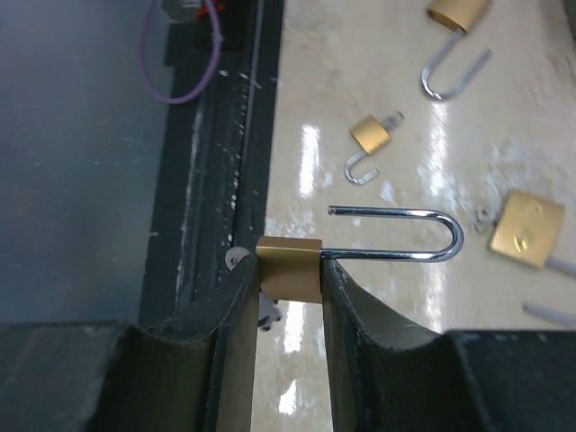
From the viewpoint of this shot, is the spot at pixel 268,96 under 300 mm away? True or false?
false
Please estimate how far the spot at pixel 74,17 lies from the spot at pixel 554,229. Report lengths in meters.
Close to 0.709 m.
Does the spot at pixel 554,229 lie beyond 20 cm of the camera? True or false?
true
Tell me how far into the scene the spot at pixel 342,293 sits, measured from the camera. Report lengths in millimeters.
It's about 100 mm away.
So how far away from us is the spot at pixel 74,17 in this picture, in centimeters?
It's about 54.5 cm away.
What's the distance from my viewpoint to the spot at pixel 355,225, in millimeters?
The depth is 399 mm.
